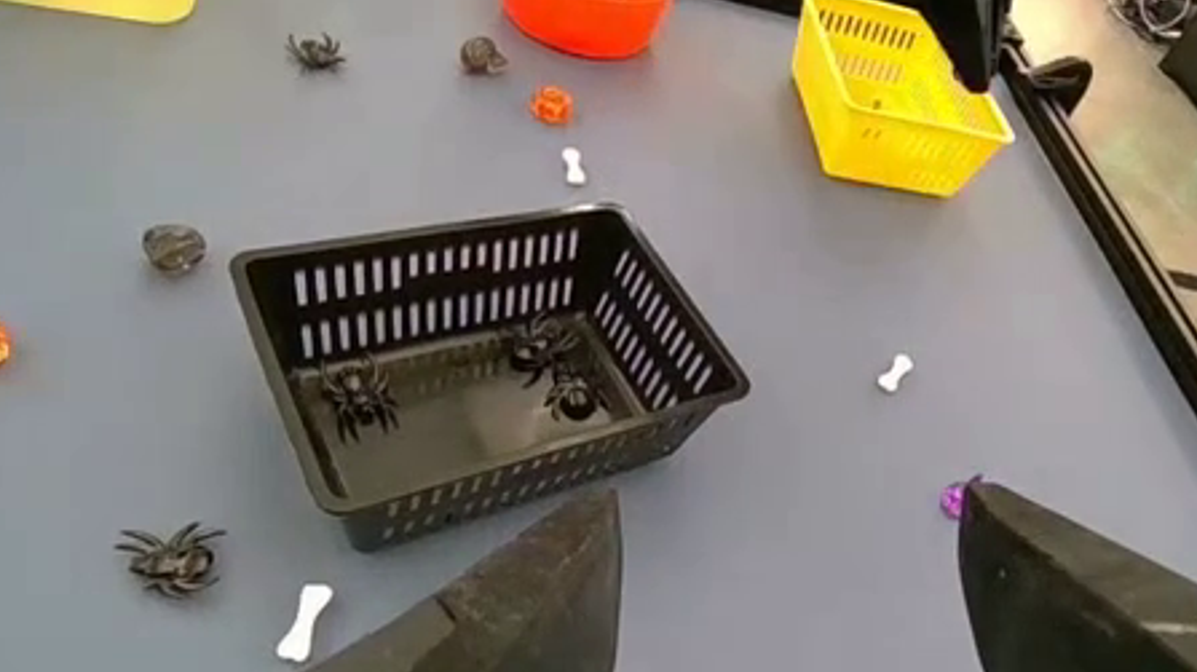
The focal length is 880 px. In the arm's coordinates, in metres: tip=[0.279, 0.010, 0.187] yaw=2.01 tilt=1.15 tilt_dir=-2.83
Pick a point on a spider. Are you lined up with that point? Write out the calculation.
Spider: pixel (172, 552)
Where the gripper would land if lowered vertically: below the image
Gap right in the image ~ -0.135 m
Gap up in the image ~ 0.092 m
Image right, in the arm's axes = (cos(yaw), sin(yaw)) = (cos(2.01), sin(2.01)) = (-0.425, 0.905)
Image up, in the arm's axes = (-sin(yaw), cos(yaw)) = (-0.905, -0.425)
Move = gap right * image right + gap up * image up = -0.135 * (-0.425, 0.905) + 0.092 * (-0.905, -0.425) = (-0.026, -0.161) m
Goal = tip + move = (0.279, 0.010) + (-0.026, -0.161) = (0.253, -0.151) m
Length of the move = sqrt((-0.026)**2 + (-0.161)**2) = 0.163 m
Lined up (within 0.02 m)? 0.163 >= 0.02, so no
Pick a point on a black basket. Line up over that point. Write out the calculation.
Black basket: pixel (486, 368)
Where the gripper would land if lowered vertically: below the image
Gap right in the image ~ -0.054 m
Gap up in the image ~ 0.198 m
Image right, in the arm's axes = (cos(yaw), sin(yaw)) = (cos(2.01), sin(2.01)) = (-0.425, 0.905)
Image up, in the arm's axes = (-sin(yaw), cos(yaw)) = (-0.905, -0.425)
Move = gap right * image right + gap up * image up = -0.054 * (-0.425, 0.905) + 0.198 * (-0.905, -0.425) = (-0.156, -0.133) m
Goal = tip + move = (0.279, 0.010) + (-0.156, -0.133) = (0.123, -0.123) m
Length of the move = sqrt((-0.156)**2 + (-0.133)**2) = 0.205 m
Already lined up (within 0.02 m)? 0.205 >= 0.02, so no
